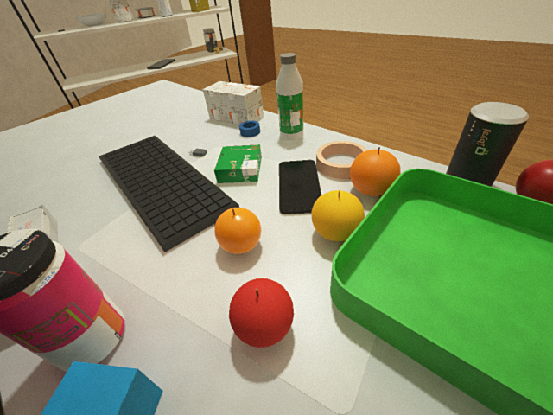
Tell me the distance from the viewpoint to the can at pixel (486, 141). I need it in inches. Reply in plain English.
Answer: About 14.8 inches.
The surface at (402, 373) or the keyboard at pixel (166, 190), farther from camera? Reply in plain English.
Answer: That's the keyboard at pixel (166, 190).
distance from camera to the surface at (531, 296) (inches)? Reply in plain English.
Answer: It's about 11.7 inches away.
